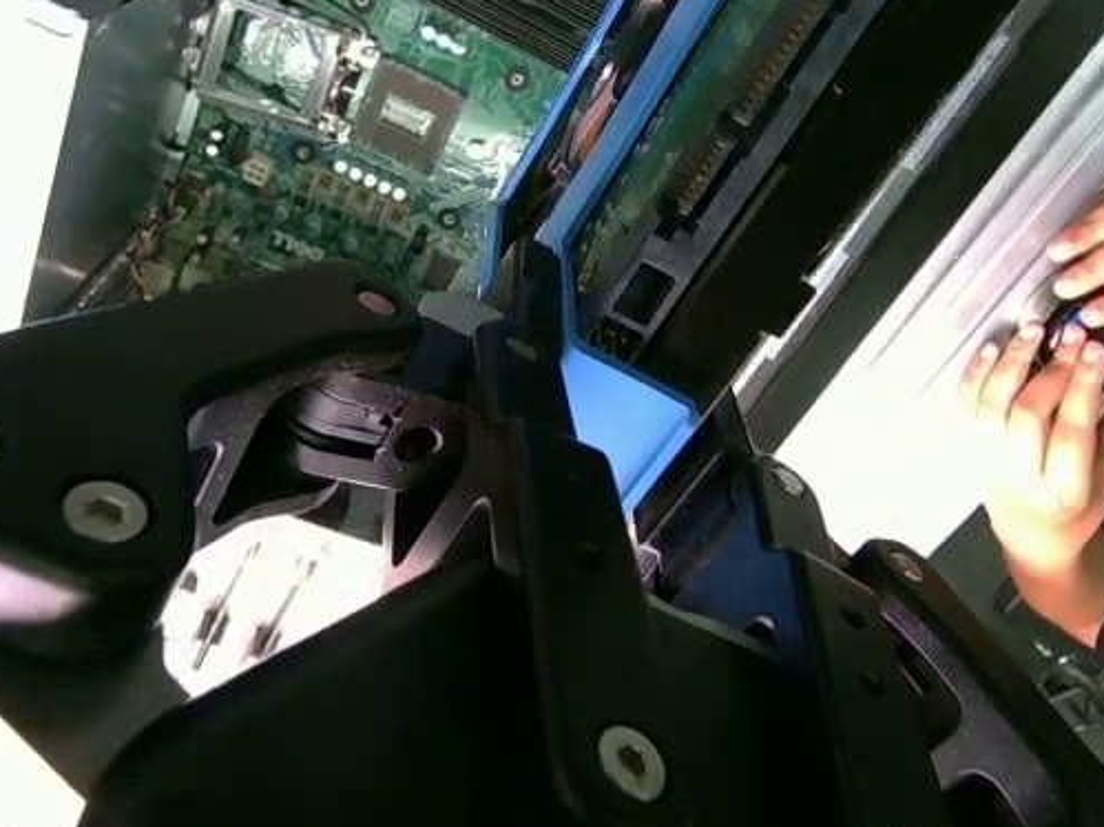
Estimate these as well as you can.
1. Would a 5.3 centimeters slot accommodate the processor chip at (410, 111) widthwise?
Yes.
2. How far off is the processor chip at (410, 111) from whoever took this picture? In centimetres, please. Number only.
40.2
